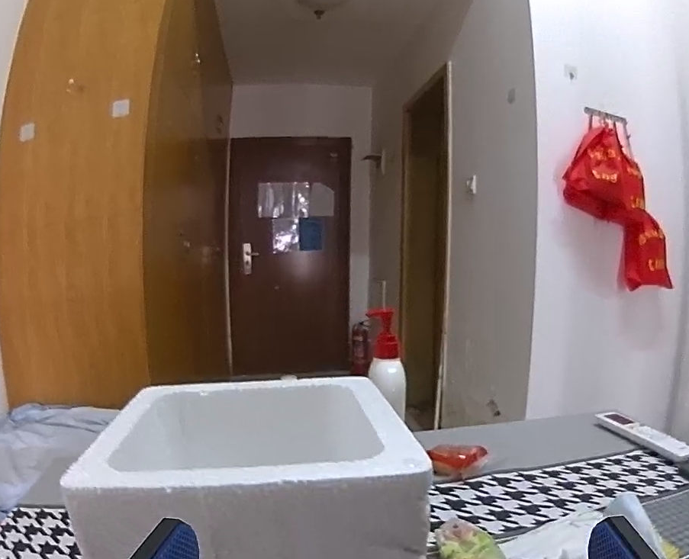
Question: Give me the range from the camera to pixel [347, 118].
Answer: Relative to the camera, pixel [347, 118] sits at a depth of 4.04 m.

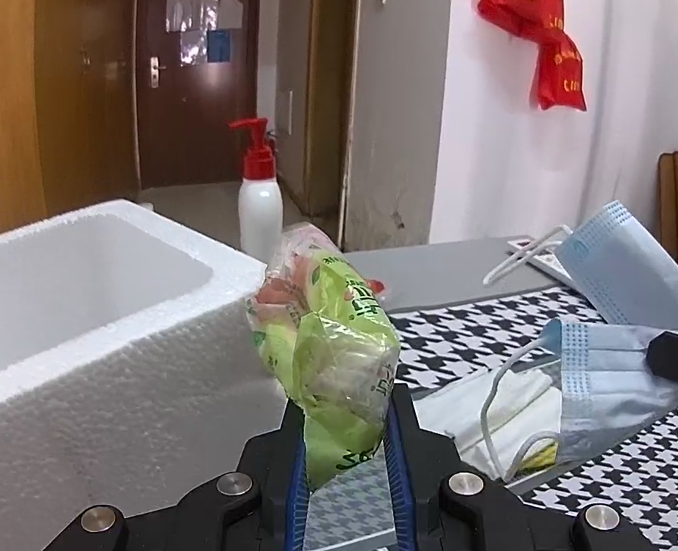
Question: Give me the range from the camera to pixel [85, 100].
Answer: Relative to the camera, pixel [85, 100] sits at a depth of 1.68 m.

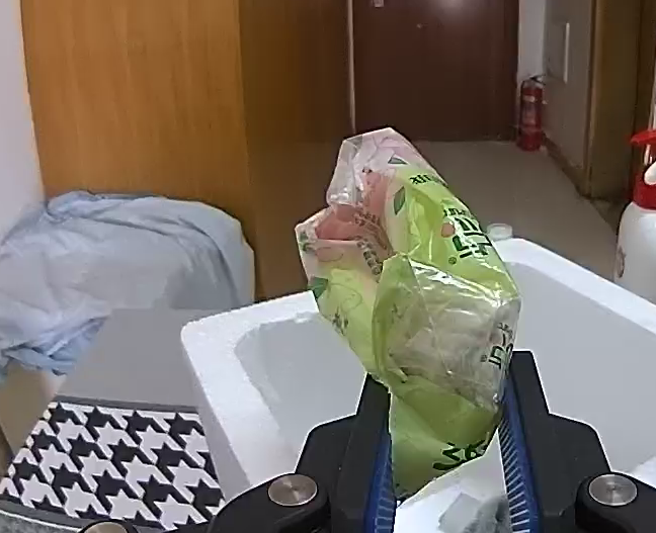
Question: Give me the range from the camera to pixel [226, 9].
Answer: Relative to the camera, pixel [226, 9] sits at a depth of 1.30 m.

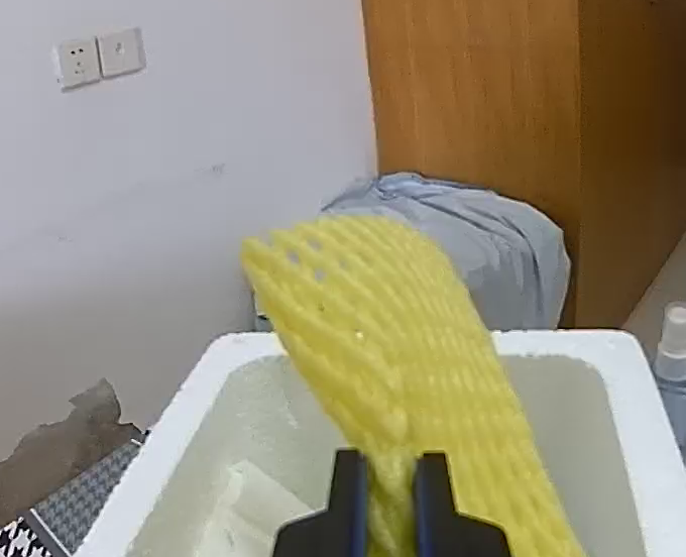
Question: Give me the range from the camera to pixel [678, 212].
Answer: Relative to the camera, pixel [678, 212] sits at a depth of 2.28 m.

